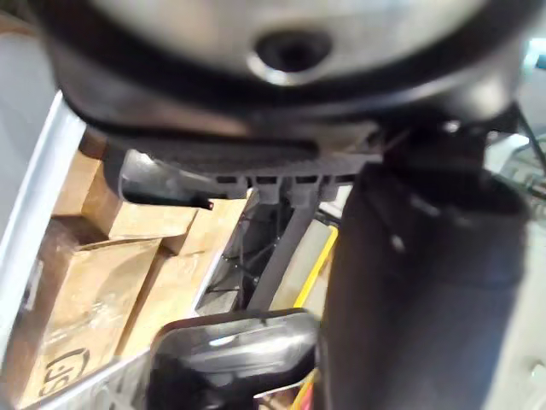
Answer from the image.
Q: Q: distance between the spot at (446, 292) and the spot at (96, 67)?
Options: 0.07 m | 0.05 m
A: 0.07 m
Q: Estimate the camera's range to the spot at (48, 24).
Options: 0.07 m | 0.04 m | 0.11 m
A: 0.04 m
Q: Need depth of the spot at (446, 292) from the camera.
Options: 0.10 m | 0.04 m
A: 0.04 m
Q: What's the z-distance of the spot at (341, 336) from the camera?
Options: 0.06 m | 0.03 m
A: 0.06 m
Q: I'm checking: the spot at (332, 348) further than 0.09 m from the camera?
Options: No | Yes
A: No
